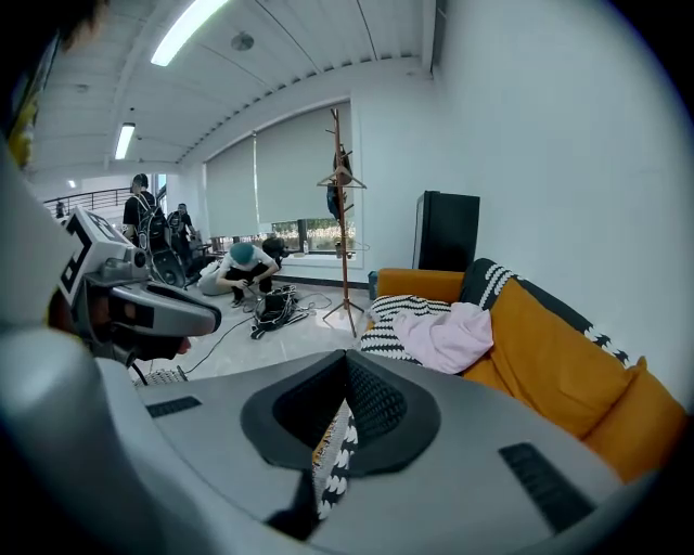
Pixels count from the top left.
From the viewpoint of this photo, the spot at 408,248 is 1.75 m away.
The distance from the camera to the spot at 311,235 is 2.39 m.
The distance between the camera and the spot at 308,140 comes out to 1.91 m.
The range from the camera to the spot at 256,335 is 1.19 m.
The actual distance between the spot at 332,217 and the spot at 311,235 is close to 0.45 m.
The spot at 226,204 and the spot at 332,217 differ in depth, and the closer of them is the spot at 332,217.
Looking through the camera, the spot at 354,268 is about 2.05 m away.
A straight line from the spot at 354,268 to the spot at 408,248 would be 0.70 m long.
